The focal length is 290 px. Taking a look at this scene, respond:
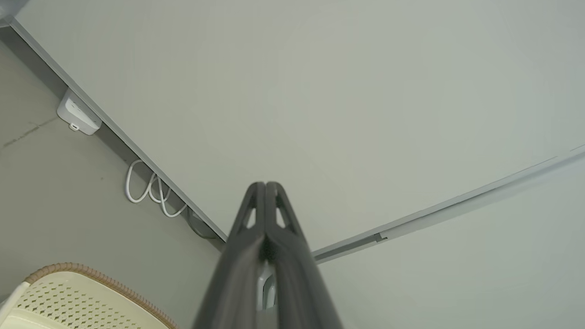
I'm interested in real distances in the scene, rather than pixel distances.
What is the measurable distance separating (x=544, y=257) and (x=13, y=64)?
1.606m

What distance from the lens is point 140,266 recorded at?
2.070 feet

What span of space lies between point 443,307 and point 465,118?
81.2cm

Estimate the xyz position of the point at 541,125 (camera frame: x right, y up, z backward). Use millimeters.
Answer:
(605, 96, -713)

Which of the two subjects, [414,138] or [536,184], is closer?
[414,138]

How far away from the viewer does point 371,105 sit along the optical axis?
664mm

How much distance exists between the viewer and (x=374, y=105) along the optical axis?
665 millimetres

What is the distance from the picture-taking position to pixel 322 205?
0.818 meters

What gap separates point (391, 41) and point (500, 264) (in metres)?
0.875

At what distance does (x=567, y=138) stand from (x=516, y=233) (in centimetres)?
32.9

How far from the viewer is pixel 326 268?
98.3 cm

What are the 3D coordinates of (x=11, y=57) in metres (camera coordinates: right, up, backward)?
(-0.614, 0.236, -0.561)

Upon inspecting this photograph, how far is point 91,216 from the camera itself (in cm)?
57.8

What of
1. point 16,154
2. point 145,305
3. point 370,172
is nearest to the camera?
point 145,305

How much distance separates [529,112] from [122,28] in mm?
925

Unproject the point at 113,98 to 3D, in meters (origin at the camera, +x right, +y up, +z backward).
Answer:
(-0.407, 0.151, -0.619)

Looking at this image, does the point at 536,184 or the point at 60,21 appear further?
the point at 536,184

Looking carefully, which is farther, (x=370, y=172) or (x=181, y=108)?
(x=370, y=172)

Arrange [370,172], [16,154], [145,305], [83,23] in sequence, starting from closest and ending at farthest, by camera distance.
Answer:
[145,305] < [16,154] < [83,23] < [370,172]

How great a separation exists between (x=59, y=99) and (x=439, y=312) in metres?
1.450

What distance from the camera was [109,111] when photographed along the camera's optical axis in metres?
0.637

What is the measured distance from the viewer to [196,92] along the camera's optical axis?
0.625 metres

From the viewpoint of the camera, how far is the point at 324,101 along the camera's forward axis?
25.73 inches
